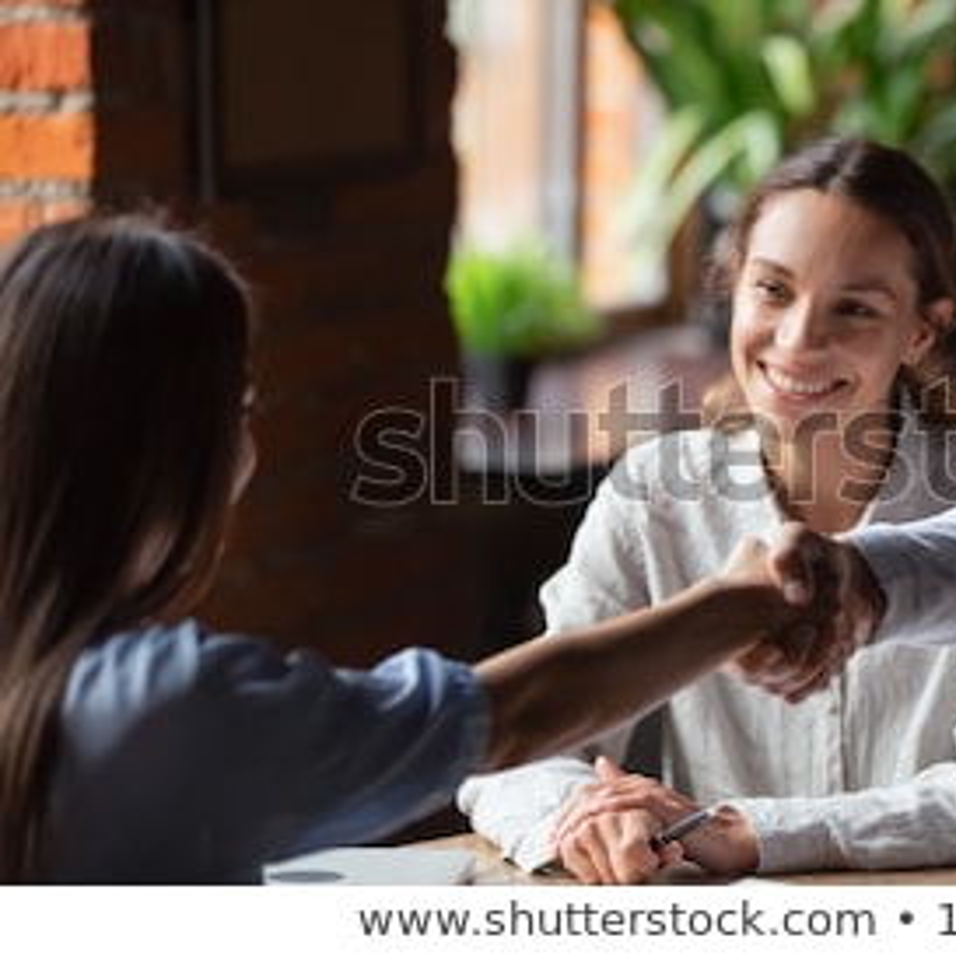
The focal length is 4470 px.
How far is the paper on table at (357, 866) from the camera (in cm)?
268.8
